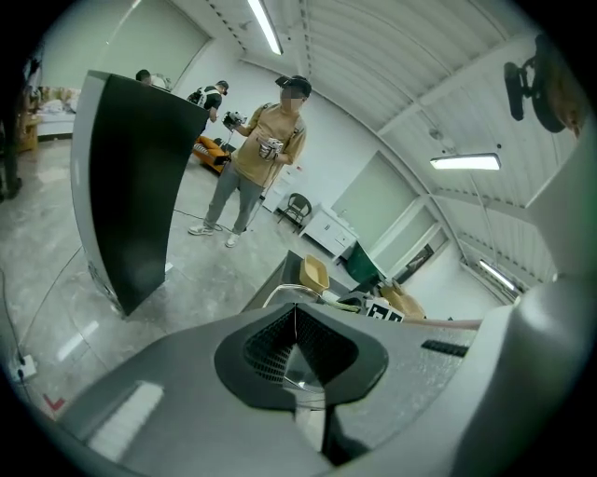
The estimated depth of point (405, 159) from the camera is 2.39m.
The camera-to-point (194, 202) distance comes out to 1.61m.
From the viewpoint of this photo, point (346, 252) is 3.25m away.
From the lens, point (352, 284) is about 2.78m away.
